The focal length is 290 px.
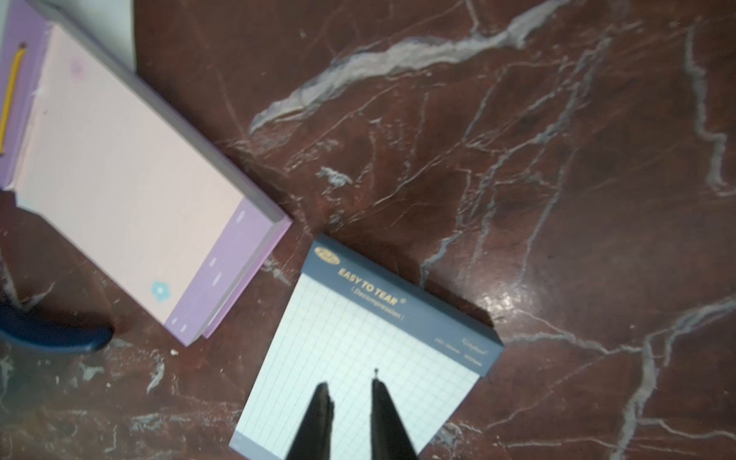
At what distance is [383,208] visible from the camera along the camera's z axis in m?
0.132

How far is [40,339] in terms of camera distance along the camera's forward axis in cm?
17.5

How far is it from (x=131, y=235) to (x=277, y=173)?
86 mm

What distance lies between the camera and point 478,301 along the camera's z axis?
0.449 ft

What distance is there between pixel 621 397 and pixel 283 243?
171 millimetres

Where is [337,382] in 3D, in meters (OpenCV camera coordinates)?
(-0.016, 0.072, 0.146)

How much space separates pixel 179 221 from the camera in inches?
5.36

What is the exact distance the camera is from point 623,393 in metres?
0.137

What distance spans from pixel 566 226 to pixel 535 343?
5.3 cm

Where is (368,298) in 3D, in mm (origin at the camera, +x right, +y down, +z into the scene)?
(0, 28, 129)

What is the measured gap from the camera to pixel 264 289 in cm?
15.6

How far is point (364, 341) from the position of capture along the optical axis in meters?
0.136

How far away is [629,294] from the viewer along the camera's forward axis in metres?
0.126

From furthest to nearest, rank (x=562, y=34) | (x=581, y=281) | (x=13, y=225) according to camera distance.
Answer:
(x=13, y=225) → (x=581, y=281) → (x=562, y=34)

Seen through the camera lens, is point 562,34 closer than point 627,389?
Yes

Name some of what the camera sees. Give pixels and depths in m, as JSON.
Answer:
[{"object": "loose white page", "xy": [92, 12], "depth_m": 0.132}]

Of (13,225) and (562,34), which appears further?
(13,225)

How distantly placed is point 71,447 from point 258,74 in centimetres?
33.1
